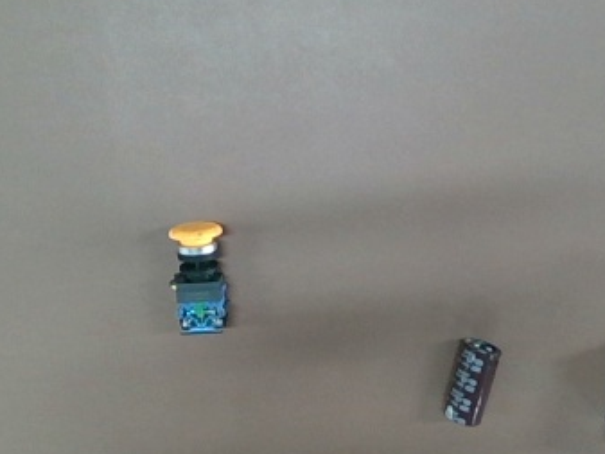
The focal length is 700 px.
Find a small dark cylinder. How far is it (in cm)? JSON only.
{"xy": [474, 370], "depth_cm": 52.0}
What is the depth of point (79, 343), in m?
0.546
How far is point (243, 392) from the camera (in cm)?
55.4
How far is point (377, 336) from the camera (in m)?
0.543
